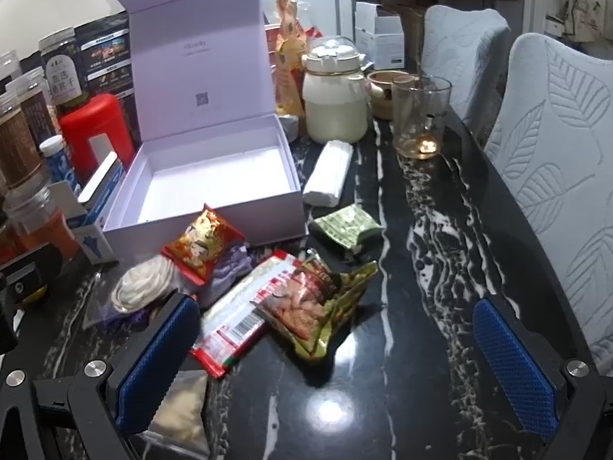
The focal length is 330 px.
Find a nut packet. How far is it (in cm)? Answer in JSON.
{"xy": [195, 252], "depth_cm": 26.3}
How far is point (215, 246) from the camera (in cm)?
27.7
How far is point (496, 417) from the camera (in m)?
0.18
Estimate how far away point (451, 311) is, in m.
0.27
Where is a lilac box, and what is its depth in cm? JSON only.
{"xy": [215, 145], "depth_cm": 49.3}
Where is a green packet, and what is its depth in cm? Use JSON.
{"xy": [350, 225], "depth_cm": 33.8}
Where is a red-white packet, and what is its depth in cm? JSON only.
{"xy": [234, 323], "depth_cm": 25.7}
